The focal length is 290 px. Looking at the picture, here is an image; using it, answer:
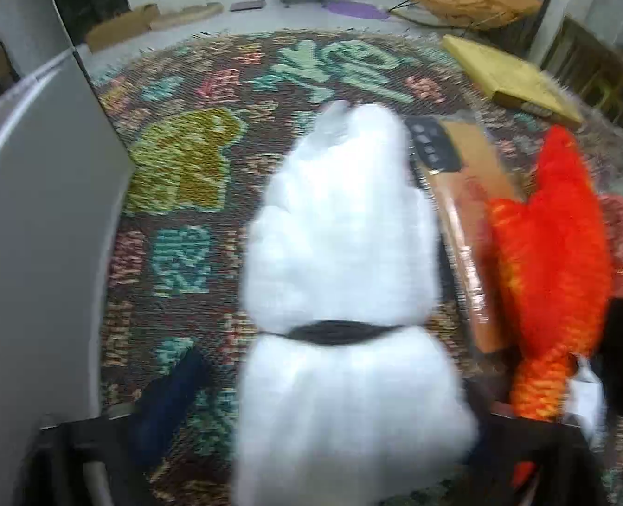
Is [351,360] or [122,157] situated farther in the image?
[122,157]

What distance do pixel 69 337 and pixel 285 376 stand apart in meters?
0.108

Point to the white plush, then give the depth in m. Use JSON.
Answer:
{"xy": [343, 305], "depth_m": 0.067}

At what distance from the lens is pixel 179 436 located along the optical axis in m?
0.101

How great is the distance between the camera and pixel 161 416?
0.071 metres

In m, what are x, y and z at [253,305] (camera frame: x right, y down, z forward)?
(-0.015, 0.014, 0.074)

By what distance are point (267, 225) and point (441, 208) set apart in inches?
4.23

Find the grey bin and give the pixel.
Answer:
[28, 250]

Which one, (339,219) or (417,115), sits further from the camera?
(417,115)

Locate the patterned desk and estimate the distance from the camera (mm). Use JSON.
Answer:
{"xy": [185, 171], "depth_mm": 163}

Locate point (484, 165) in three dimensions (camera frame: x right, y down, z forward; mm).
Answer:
(114, -60, 159)

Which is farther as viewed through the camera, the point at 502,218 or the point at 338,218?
the point at 502,218

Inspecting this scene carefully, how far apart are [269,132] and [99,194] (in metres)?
0.114

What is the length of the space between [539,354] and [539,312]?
0.064 feet

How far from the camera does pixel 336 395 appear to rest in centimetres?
6.0

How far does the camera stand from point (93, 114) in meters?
0.109

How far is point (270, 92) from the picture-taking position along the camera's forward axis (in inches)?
7.83

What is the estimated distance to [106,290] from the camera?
12.8 cm

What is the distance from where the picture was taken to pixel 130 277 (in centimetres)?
13.3

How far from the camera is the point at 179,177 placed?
0.161 metres
